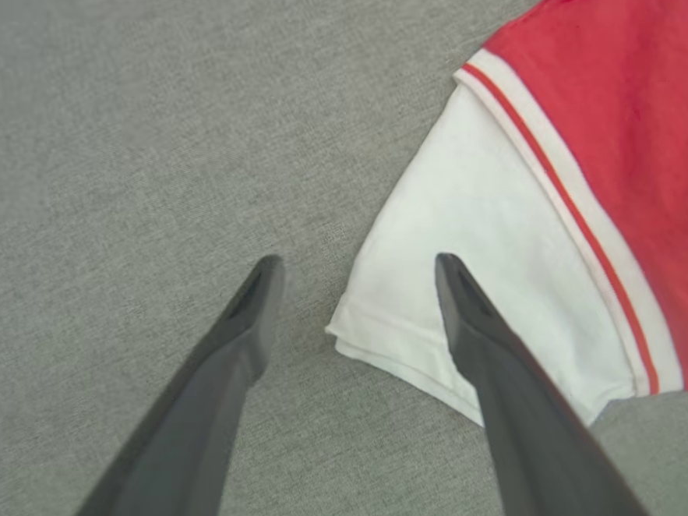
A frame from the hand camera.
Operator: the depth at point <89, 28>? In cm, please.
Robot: Approximately 15.6 centimetres.
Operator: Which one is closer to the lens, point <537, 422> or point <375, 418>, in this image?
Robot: Point <537, 422>.
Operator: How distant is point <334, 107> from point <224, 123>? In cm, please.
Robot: Approximately 4.6 centimetres.
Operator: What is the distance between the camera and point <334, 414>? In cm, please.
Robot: Approximately 15.8 centimetres.
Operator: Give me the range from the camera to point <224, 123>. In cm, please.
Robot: Approximately 15.4 centimetres.
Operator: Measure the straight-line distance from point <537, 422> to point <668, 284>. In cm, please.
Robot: Approximately 13.2 centimetres.
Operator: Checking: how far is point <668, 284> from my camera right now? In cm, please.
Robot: Approximately 15.0 centimetres.
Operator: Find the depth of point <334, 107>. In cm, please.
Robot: Approximately 15.4 centimetres.
